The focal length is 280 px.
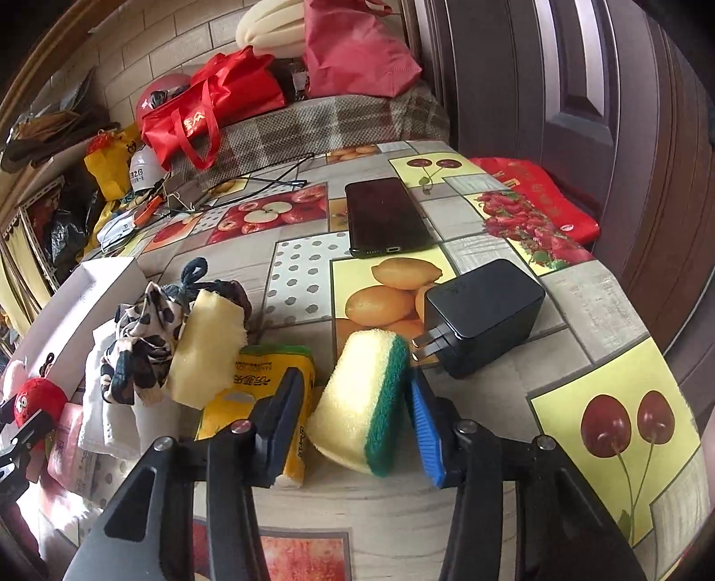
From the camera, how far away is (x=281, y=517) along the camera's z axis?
9.8 centimetres

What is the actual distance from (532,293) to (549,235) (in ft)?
0.421

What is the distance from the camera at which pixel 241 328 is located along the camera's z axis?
0.417 ft

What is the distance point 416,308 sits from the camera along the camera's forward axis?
0.186 metres

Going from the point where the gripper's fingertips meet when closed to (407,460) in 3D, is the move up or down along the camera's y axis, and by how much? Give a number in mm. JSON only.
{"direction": "down", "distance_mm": 38}

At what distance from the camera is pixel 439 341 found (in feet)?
0.462

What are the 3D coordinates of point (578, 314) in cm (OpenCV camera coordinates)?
(15.7, 0.8, 14.5)

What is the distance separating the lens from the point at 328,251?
25.1 centimetres

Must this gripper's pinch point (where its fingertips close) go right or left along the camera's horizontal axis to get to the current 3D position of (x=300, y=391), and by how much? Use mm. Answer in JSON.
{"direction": "left", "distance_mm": 22}

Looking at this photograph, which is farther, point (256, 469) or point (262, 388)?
point (262, 388)

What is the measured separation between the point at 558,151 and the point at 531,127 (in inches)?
4.46

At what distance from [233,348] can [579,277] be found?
242mm

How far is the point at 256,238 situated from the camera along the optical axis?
0.291m

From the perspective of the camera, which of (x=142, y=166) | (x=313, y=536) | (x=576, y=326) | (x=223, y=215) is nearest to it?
(x=313, y=536)

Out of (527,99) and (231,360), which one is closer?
(231,360)

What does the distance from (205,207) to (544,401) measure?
53.5 centimetres

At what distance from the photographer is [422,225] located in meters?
0.250

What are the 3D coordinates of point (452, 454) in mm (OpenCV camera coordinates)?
(28, 43, 66)

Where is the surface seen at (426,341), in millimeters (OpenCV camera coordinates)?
(42, 22, 155)

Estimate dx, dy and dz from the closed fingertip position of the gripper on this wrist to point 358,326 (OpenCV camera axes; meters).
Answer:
(0.002, -0.021, 0.052)

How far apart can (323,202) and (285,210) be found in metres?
0.051

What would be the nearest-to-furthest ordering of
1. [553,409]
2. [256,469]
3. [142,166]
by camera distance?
1. [256,469]
2. [553,409]
3. [142,166]

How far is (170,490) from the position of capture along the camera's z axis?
48mm

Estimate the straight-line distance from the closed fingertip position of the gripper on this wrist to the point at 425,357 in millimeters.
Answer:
47

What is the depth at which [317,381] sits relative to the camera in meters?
0.155

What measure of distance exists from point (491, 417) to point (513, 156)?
0.721 meters

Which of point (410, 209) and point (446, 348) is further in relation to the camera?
point (410, 209)
